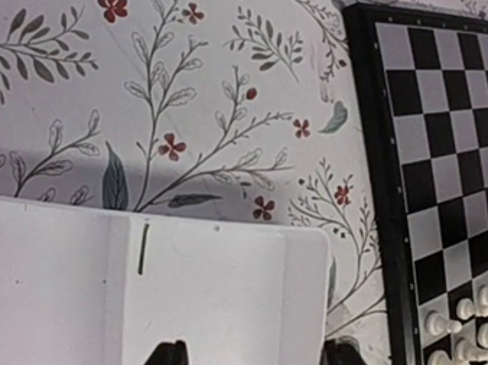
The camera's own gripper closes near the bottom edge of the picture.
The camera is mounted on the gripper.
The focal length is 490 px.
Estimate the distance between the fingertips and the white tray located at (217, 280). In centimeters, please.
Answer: Around 15.6cm, I'd say.
